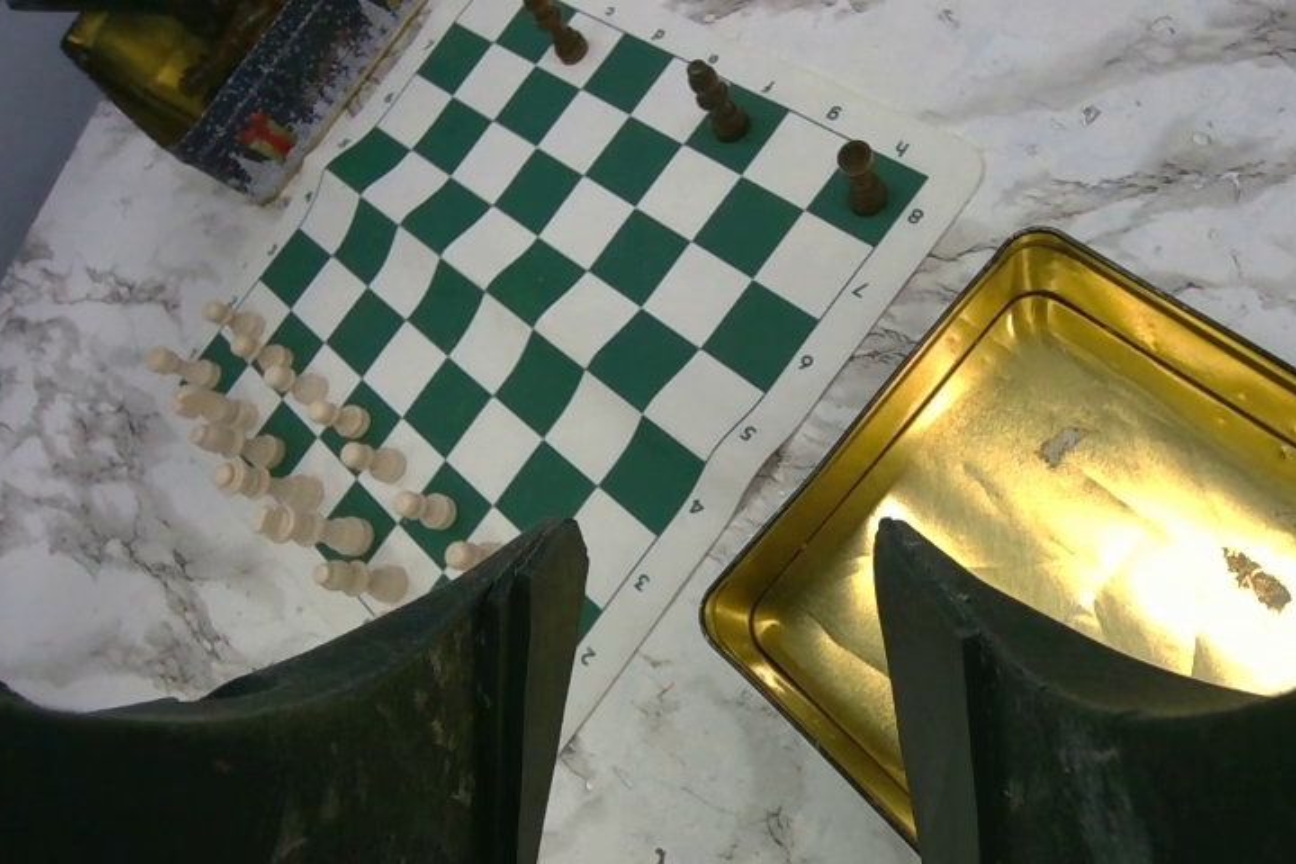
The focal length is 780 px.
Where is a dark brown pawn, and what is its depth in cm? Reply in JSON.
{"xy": [729, 121], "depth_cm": 34.6}
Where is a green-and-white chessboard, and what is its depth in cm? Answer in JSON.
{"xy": [587, 287], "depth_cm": 36.0}
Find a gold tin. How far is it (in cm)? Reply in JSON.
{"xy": [1165, 490], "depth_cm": 25.9}
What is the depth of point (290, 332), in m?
0.417
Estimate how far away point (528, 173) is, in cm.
39.1
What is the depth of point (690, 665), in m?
0.299
